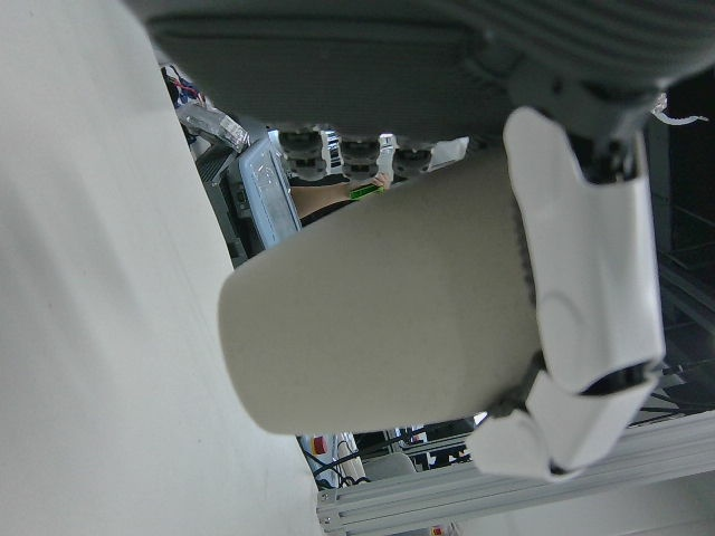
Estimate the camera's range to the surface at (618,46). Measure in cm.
Depth: 5.9 cm.
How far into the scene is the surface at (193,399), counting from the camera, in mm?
Its depth is about 384 mm.
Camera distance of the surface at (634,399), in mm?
82 mm, roughly.
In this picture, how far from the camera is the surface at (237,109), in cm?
8.8 cm, roughly.
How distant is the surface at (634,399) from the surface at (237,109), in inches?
About 3.2 in.
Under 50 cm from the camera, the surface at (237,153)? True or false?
False
